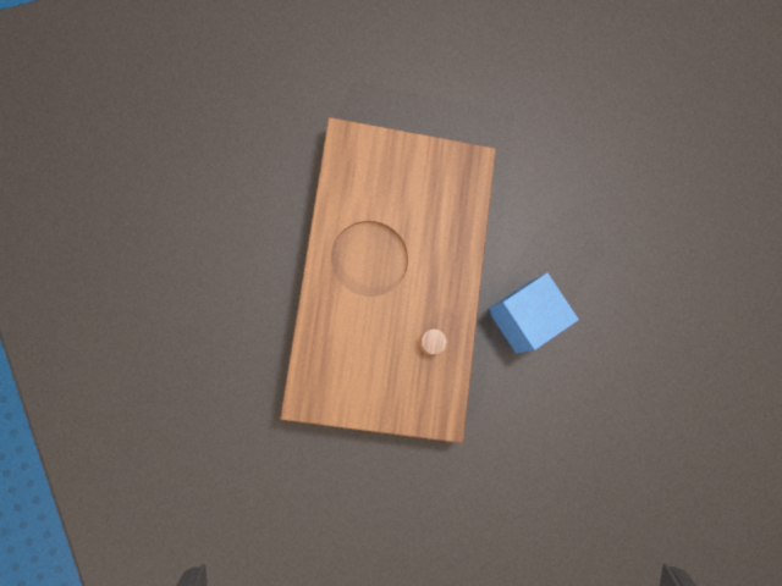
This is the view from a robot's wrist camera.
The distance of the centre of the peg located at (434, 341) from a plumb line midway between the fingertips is 6.7 centimetres.
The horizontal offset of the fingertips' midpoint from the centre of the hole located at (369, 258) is 9.6 centimetres.
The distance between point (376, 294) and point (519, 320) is 7.1 centimetres.
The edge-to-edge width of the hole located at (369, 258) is 3.8 centimetres.
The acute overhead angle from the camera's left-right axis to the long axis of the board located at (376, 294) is 82 deg.
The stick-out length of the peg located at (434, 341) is 0.7 centimetres.
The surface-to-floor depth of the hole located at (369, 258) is 0.4 centimetres.
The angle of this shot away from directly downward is 12 deg.
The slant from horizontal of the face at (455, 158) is 0 deg.
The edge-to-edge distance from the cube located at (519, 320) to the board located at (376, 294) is 0.9 centimetres.
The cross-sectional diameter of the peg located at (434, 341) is 1.2 centimetres.
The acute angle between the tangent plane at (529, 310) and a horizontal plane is 0 deg.
